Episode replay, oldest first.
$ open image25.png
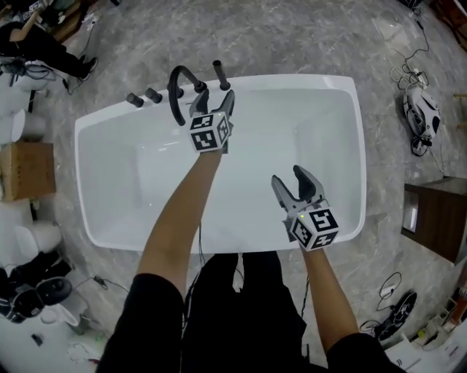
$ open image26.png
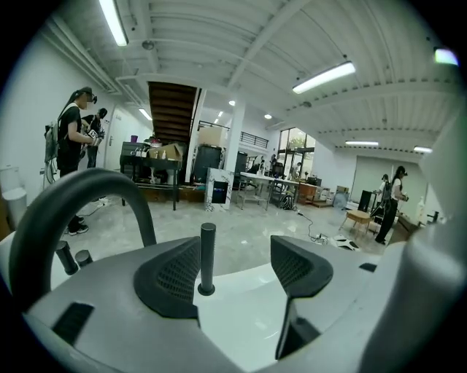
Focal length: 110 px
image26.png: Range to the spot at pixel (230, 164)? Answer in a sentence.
The distance between the lens and the spot at pixel (230, 164) is 2.43 m.
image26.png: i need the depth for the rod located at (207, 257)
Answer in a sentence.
The range from the camera to the rod located at (207, 257) is 0.19 m.
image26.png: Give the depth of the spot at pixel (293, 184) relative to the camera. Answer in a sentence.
The depth of the spot at pixel (293, 184) is 3.00 m.
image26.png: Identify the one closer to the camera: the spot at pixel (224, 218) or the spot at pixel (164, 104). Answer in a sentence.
In the depth comparison of the spot at pixel (224, 218) and the spot at pixel (164, 104), the closer one is the spot at pixel (224, 218).
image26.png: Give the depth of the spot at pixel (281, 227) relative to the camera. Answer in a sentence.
The estimated depth of the spot at pixel (281, 227) from the camera is 1.82 m.
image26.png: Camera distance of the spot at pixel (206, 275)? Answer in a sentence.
The range from the camera to the spot at pixel (206, 275) is 0.20 m.
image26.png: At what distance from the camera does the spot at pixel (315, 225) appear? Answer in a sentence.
The spot at pixel (315, 225) lies at roughly 2.00 m from the camera.
